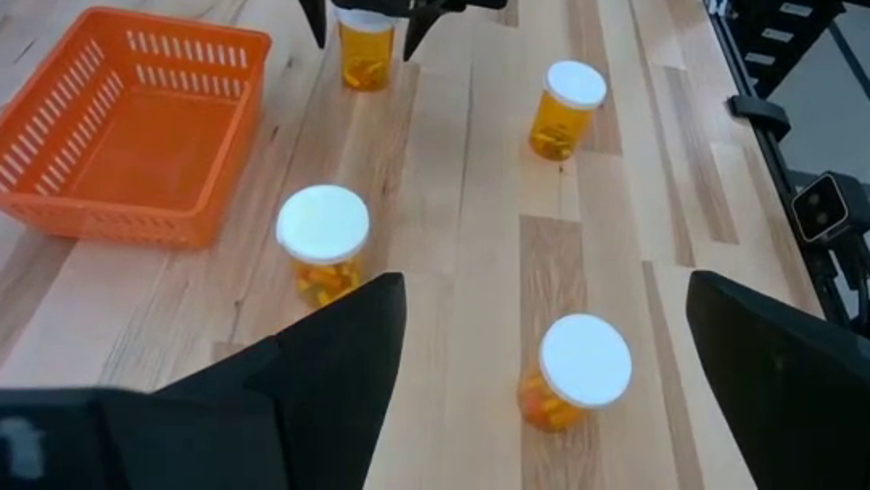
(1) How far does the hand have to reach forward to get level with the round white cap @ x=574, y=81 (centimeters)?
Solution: 28.8 centimeters
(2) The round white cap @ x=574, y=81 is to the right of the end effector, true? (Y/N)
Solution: Y
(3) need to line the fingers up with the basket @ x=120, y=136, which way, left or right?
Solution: left
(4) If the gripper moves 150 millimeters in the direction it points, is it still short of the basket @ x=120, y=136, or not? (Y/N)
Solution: Y
